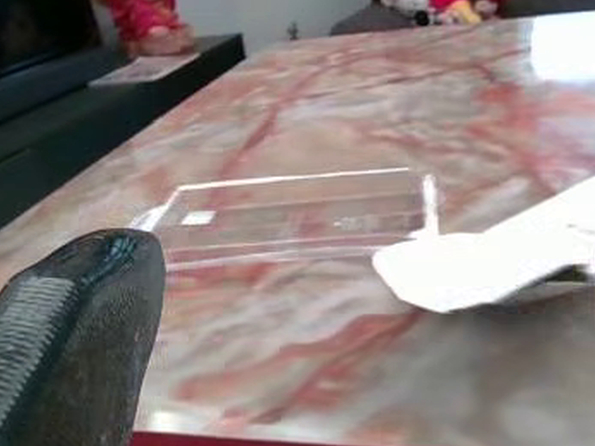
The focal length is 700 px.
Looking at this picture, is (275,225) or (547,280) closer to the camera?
(547,280)

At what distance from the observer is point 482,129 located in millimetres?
542

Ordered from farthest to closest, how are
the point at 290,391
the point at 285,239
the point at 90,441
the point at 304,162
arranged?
the point at 304,162, the point at 285,239, the point at 290,391, the point at 90,441

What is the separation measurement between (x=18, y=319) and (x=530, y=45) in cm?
80.7

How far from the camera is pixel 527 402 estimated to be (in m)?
0.260

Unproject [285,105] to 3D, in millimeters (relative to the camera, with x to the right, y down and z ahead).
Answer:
(-12, -121, 707)

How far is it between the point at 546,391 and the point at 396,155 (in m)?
0.282

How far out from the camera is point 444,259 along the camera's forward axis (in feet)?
0.906

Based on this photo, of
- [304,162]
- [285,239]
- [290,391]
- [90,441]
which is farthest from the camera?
[304,162]

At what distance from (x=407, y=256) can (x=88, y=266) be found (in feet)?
0.691

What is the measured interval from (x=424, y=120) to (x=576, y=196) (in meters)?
0.260

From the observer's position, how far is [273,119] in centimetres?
66.7

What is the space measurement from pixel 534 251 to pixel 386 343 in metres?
0.076

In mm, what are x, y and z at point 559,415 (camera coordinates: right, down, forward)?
(96, 70, 250)

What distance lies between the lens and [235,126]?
67.1cm

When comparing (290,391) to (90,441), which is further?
(290,391)

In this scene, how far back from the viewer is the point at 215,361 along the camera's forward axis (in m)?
0.319

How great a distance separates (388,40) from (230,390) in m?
0.726

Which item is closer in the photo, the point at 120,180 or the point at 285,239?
the point at 285,239

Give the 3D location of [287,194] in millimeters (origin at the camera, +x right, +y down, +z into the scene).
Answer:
(-7, -20, 477)

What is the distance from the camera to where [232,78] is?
0.869 meters

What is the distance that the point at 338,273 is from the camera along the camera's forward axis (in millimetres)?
370

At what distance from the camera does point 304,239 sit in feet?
1.351
